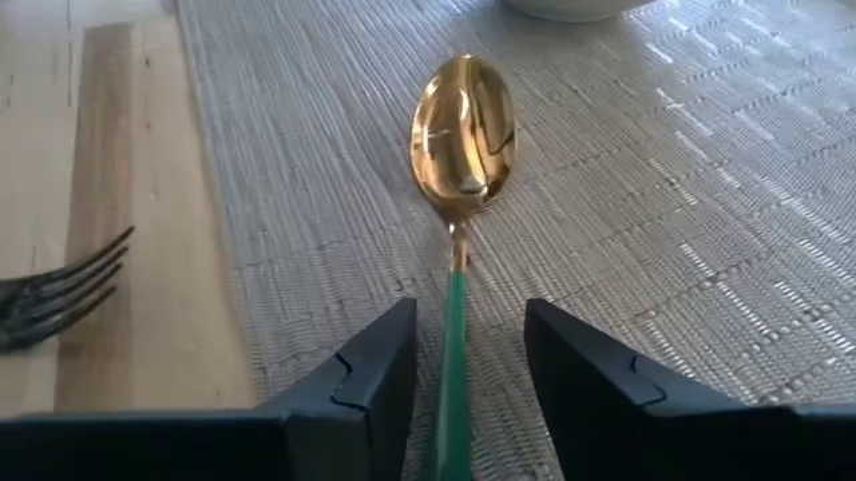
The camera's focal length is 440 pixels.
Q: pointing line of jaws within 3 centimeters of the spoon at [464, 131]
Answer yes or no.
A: no
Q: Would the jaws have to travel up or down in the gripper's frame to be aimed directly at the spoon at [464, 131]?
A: up
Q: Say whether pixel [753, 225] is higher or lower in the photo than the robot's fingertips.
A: higher
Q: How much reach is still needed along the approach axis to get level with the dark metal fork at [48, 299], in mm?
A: 6 millimeters
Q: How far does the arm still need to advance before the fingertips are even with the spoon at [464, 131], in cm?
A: 3.6 centimeters
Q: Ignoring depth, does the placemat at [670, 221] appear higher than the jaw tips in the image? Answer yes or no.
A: yes
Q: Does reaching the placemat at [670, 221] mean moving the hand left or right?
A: right
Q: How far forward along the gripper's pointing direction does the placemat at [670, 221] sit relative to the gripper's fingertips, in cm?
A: 3.7 centimeters
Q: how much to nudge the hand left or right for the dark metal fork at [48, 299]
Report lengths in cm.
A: 11.5 centimeters to the left
